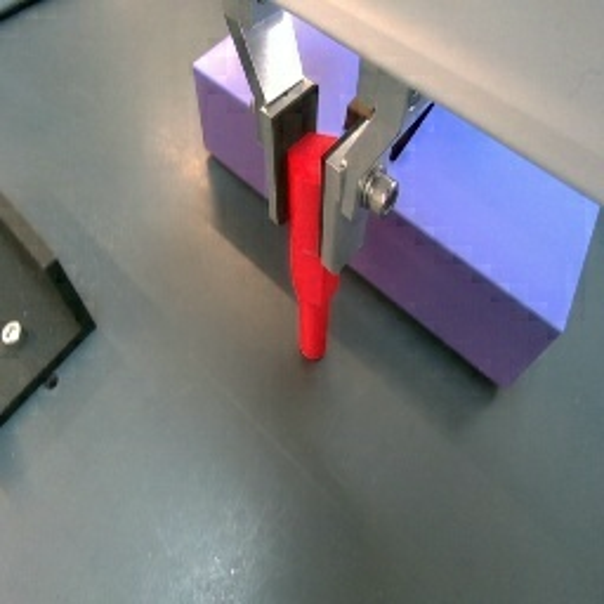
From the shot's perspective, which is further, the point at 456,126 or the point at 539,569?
the point at 456,126

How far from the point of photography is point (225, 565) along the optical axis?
164mm

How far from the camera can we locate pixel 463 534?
17.5 cm

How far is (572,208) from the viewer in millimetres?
191

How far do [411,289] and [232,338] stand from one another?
0.340ft

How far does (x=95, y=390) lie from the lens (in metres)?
0.195

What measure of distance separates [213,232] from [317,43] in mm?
118

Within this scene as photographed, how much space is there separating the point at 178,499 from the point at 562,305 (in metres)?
0.190

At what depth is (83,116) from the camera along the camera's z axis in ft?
0.932

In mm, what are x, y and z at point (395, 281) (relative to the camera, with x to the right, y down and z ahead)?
(57, -9, 212)

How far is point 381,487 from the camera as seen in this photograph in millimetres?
181

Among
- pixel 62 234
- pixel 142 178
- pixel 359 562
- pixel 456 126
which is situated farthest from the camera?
pixel 142 178

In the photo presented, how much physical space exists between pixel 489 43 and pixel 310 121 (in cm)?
9.3

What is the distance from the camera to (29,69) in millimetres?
305

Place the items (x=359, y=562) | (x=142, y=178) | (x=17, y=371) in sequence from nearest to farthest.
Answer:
(x=359, y=562) → (x=17, y=371) → (x=142, y=178)

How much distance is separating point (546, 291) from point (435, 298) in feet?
0.164

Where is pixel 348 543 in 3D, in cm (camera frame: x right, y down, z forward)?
(2.5, 8.5, 17.0)

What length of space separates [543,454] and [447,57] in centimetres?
18.8

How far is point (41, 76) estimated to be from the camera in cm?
30.2

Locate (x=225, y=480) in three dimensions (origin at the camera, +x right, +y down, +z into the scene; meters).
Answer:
(-0.034, 0.065, 0.179)

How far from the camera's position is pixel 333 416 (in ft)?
0.641

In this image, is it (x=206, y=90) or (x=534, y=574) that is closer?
(x=534, y=574)

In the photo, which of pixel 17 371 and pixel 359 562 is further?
pixel 17 371
